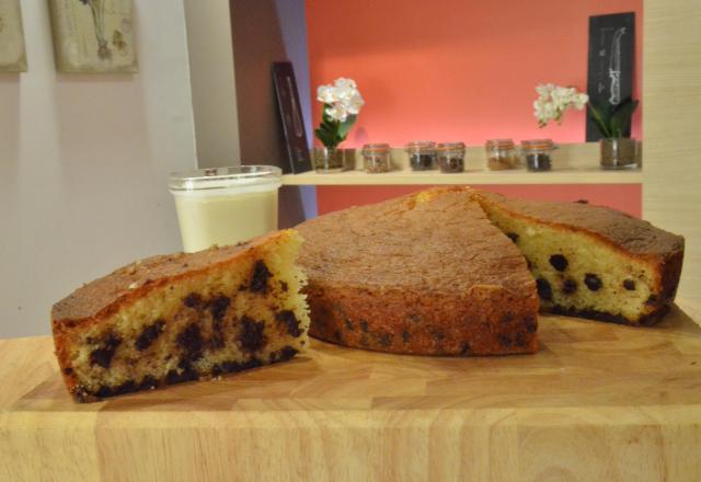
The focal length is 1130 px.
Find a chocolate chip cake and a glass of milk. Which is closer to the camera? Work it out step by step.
Chocolate chip cake: at (183, 318), depth ≈ 53.9 cm
Glass of milk: at (225, 204), depth ≈ 71.5 cm
Depths: 53.9 < 71.5
Closer to the camera: chocolate chip cake
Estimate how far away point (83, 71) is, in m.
0.98
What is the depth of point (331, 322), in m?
0.57
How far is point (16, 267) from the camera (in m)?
0.91
